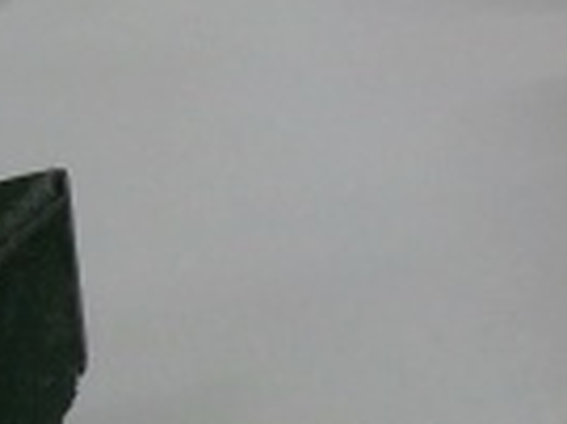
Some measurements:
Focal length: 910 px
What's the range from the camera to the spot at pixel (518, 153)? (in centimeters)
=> 23.2 cm
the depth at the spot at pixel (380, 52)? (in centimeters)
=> 26.2 cm
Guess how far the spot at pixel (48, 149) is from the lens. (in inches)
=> 8.6 in
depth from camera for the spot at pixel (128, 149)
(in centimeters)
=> 22.2 cm
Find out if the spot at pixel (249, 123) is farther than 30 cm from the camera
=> no
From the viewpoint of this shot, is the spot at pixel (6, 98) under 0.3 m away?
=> yes
